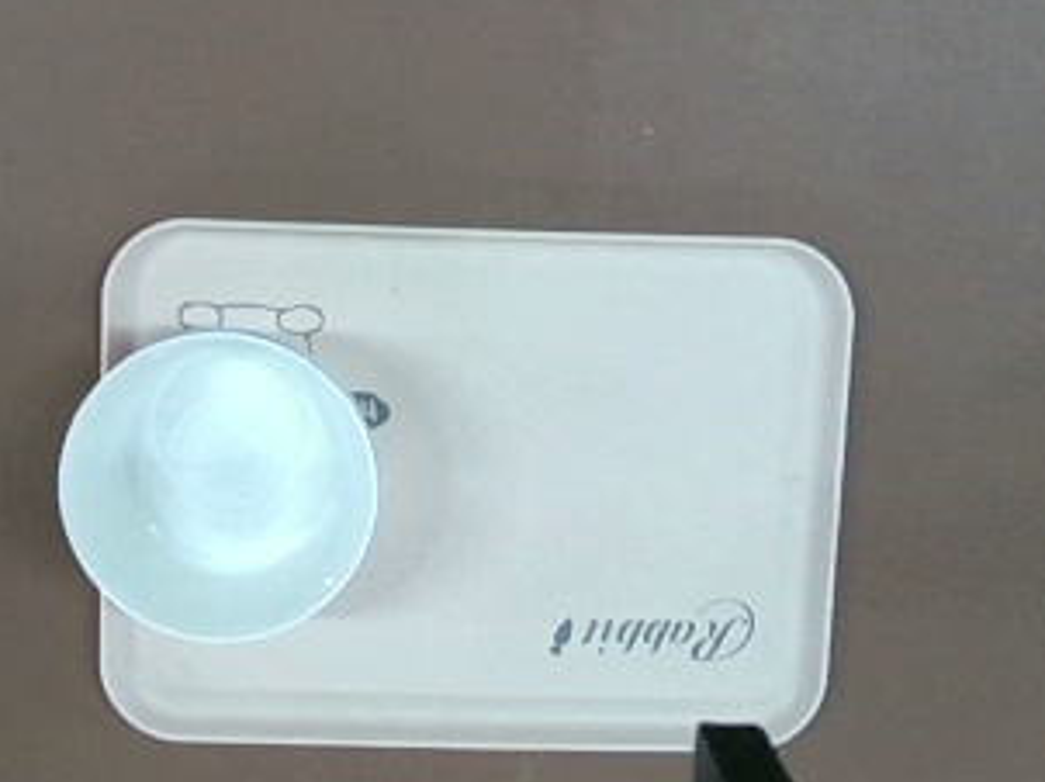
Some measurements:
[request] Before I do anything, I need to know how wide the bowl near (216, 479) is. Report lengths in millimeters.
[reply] 120 mm
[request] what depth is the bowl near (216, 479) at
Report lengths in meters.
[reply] 0.54 m
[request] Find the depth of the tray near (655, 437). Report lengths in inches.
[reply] 22 in
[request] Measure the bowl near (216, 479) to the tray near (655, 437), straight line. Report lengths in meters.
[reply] 0.18 m
